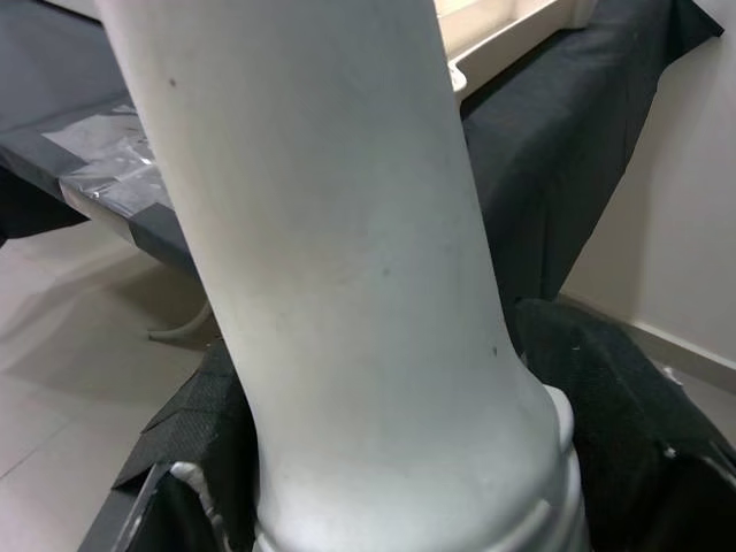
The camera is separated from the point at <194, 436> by 0.06 m.
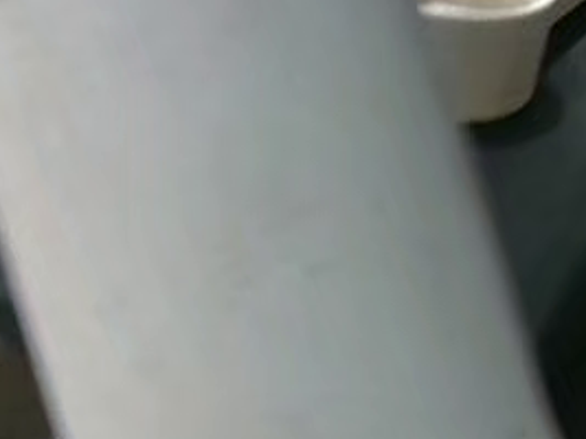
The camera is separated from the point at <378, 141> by 0.06 m.
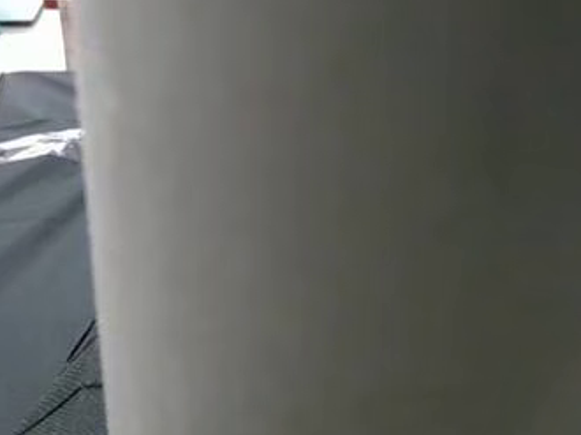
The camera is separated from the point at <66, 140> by 0.60 m.
